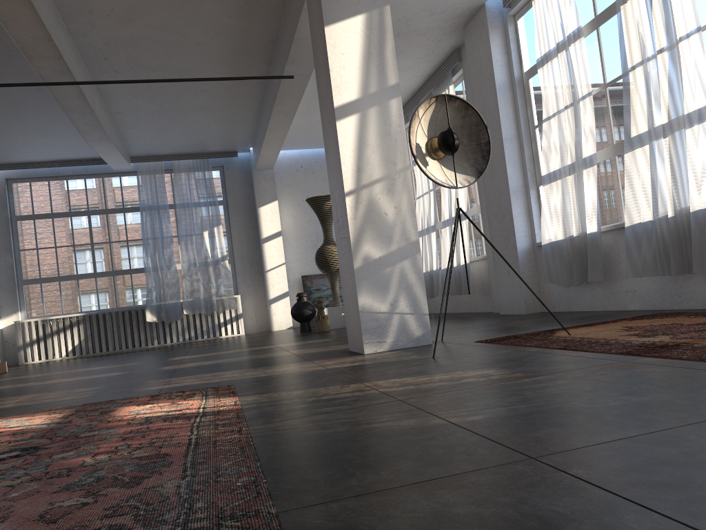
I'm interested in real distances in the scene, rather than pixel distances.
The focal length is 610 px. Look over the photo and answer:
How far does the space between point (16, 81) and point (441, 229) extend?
21.6 feet

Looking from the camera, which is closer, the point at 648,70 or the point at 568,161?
the point at 648,70

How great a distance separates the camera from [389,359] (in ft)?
14.0

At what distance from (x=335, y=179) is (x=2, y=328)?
1007 centimetres

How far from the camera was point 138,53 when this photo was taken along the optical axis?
793 cm

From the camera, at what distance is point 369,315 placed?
494 centimetres

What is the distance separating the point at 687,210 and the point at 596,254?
1.24m

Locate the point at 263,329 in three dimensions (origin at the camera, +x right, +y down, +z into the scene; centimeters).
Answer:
(-256, 113, 1347)

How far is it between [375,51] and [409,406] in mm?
3610

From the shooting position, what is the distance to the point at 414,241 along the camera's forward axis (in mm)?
5085

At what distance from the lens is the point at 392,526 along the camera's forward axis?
3.86ft

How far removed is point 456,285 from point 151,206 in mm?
6978

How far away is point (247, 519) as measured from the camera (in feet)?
4.30

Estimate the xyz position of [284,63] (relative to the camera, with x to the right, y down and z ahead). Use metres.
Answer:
(-1.21, -2.73, 7.77)

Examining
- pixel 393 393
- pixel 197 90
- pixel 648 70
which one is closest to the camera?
pixel 393 393

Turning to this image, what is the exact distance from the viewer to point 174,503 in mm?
1488

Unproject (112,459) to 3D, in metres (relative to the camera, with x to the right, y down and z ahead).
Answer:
(-0.90, 0.61, 2.06)

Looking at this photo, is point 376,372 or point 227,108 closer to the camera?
point 376,372

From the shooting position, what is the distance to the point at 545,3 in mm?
6865

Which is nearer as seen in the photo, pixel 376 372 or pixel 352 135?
pixel 376 372

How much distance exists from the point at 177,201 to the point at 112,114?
3031 mm

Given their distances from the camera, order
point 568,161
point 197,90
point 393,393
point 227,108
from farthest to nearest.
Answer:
point 227,108 → point 197,90 → point 568,161 → point 393,393

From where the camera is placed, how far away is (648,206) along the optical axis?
214 inches
